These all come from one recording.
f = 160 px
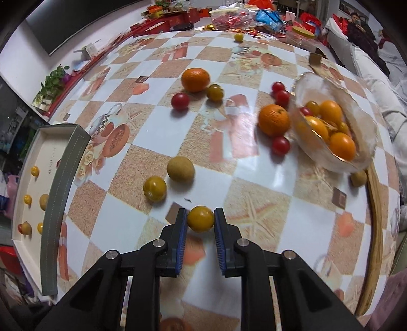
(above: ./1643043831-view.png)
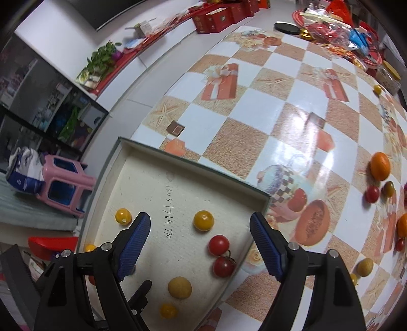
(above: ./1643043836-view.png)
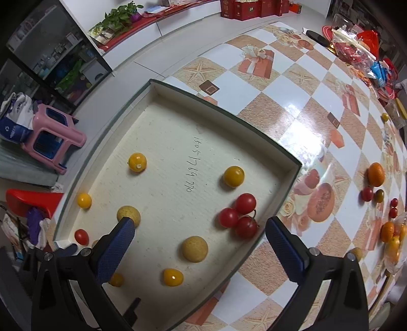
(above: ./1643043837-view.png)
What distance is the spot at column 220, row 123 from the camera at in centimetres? 17.4
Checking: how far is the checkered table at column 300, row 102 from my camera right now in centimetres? 18.3
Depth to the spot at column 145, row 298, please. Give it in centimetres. 14.9
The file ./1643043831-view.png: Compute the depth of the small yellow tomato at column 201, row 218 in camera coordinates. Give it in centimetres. 11.1
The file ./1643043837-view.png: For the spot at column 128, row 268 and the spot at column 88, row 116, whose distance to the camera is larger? spot at column 88, row 116
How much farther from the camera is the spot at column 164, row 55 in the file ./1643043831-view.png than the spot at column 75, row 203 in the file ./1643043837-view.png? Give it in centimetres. 8.8
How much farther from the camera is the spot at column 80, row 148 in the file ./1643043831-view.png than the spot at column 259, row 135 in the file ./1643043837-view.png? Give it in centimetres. 4.1
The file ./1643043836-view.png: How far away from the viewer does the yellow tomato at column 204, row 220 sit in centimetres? 14.9
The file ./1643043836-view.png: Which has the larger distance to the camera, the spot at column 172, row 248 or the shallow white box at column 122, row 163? shallow white box at column 122, row 163
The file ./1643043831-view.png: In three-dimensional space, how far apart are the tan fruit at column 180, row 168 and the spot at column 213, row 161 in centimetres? 3.8
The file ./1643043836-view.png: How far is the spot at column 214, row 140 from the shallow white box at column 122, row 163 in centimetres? 14.4
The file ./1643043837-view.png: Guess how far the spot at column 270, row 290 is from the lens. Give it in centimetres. 13.7
